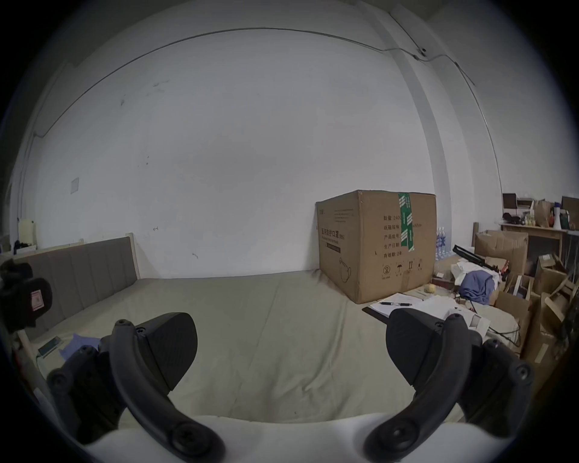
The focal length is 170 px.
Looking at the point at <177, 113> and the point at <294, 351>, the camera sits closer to the point at <294, 351>.
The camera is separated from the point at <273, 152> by 46.3 inches.
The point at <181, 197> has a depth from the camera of 43.3 inches.
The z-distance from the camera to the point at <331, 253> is 40.0 inches.
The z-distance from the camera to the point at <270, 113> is 45.0 inches.
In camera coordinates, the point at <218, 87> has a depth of 41.4 inches.
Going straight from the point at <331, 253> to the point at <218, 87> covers 64.0 inches.
